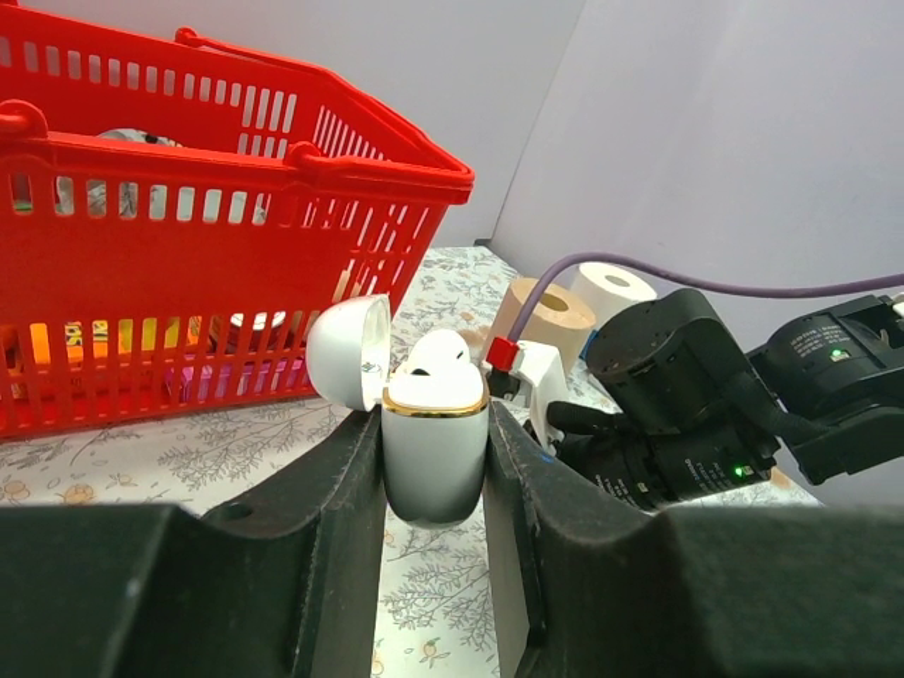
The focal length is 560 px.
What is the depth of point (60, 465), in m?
0.387
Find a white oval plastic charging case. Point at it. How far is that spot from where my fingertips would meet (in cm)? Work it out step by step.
Where the fingertips would meet: at (435, 411), depth ~ 14.9 cm
White oval plastic charging case: at (434, 417), depth ~ 10.7 cm
Forward = object depth - fingertip depth = 10.7 - 14.9 = -4.2 cm
Right of the fingertips ~ 0.0 cm
Down from the fingertips ~ -0.4 cm
Distance = sqrt(forward**2 + right**2 + down**2) = sqrt((-4.2)**2 + 0.0**2 + (-0.4)**2) = 4.2 cm
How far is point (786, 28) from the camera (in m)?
0.658
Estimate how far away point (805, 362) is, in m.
0.291
